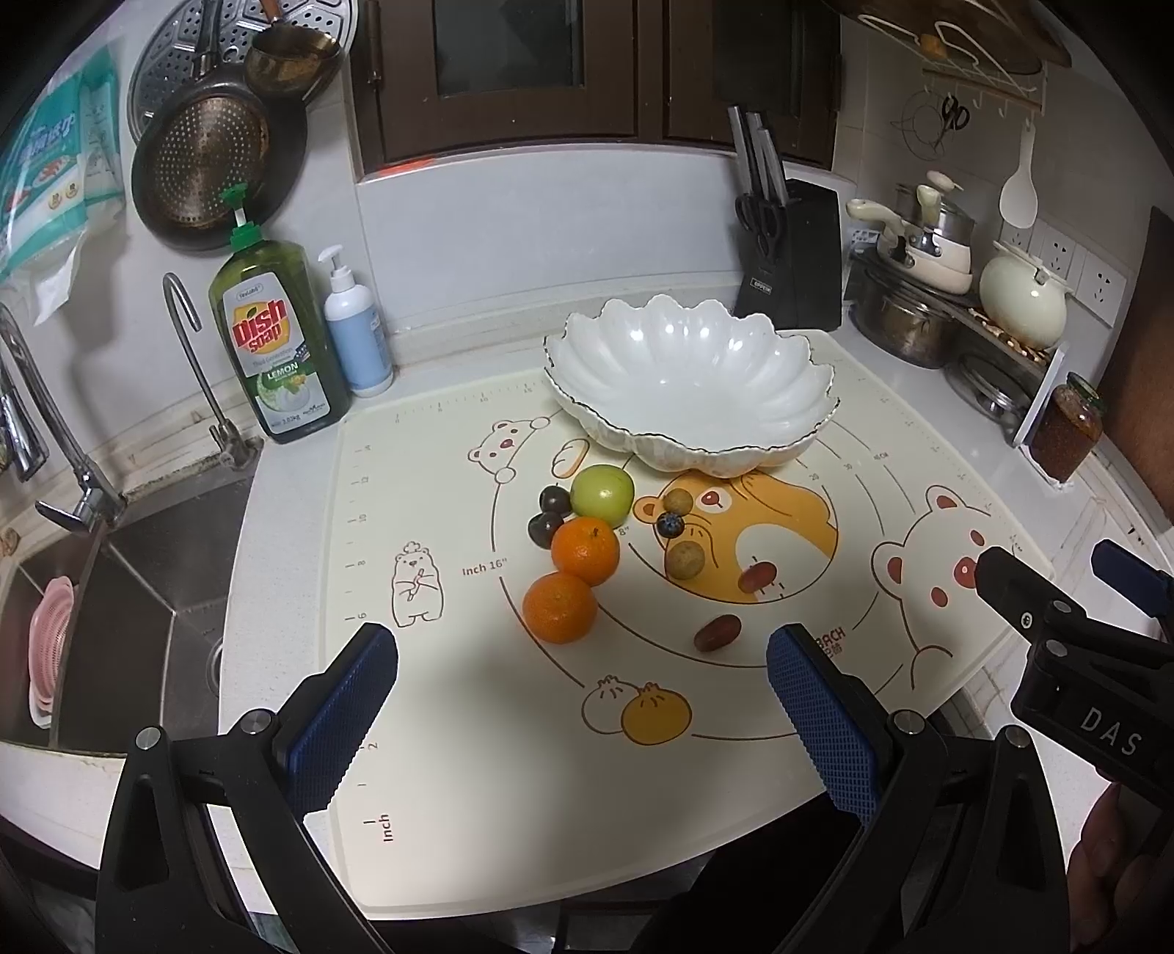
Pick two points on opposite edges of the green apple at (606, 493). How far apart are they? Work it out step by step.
Real size ≈ 4.6 cm
Edge pixels: (573, 481), (633, 504)
Apparent size = √((633 − 573)² + (504 − 481)²) = 64 px
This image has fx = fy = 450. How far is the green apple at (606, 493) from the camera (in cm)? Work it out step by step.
Distance from the camera = focal length × real size / apparent size = 450 × 4.6 / 64 = 32.3 cm
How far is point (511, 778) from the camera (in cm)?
22.3
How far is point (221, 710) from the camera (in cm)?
23.2
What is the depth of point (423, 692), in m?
0.260
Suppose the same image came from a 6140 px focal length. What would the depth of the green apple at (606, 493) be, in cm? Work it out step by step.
Distance from the camera = focal length × real size / apparent size = 6140 × 4.6 / 64 = 441.3 cm
